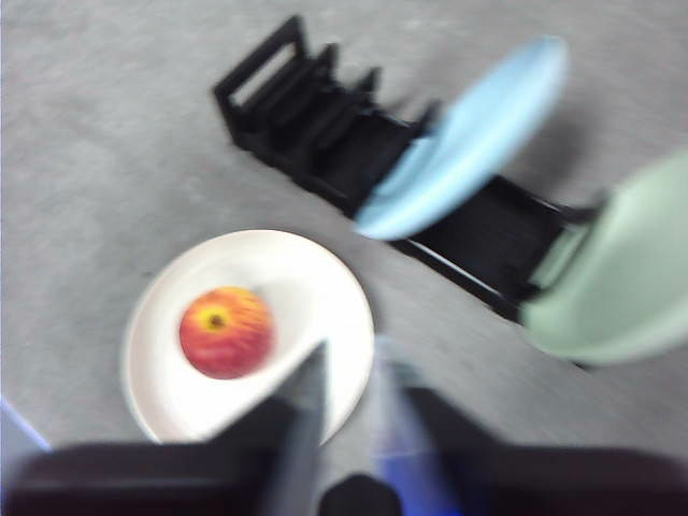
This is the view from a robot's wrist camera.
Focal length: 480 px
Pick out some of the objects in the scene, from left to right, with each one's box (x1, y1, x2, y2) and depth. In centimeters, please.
- white plate: [123, 230, 374, 442], 42.9 cm
- red apple: [180, 287, 273, 379], 35.5 cm
- black dish rack: [214, 16, 596, 320], 45.9 cm
- light blue plate: [355, 37, 568, 240], 28.3 cm
- light green plate: [521, 149, 688, 364], 33.1 cm

